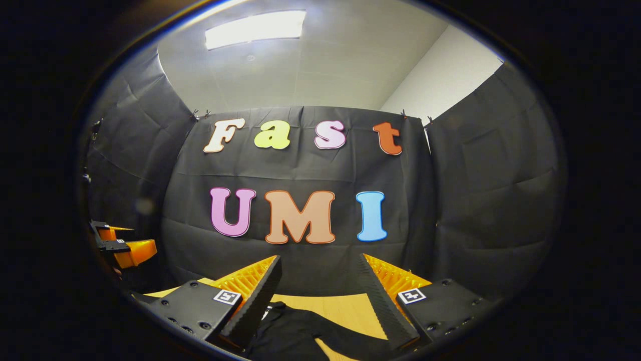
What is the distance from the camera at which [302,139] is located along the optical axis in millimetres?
955

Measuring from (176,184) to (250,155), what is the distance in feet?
2.118

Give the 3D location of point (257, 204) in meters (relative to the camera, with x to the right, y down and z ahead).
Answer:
(-0.315, 0.047, 0.824)

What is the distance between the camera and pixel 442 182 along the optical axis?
83.9 centimetres

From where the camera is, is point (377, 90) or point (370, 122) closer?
point (370, 122)

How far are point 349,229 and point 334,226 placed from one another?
7.4 cm

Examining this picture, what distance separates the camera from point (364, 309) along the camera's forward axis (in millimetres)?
533

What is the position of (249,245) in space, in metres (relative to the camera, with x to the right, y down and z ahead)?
(-0.353, 0.286, 0.762)

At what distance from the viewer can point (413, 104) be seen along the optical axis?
125.0 cm

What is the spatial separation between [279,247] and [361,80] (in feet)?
7.573

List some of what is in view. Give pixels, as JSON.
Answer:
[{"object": "sleeve", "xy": [345, 341]}]

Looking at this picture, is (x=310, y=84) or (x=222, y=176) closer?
(x=222, y=176)

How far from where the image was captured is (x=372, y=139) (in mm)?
935

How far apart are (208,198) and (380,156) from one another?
3.497 ft

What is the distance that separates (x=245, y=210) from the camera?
0.811 metres

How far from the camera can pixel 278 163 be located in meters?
0.901

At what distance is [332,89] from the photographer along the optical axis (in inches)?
72.85

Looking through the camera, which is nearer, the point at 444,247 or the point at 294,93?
the point at 444,247
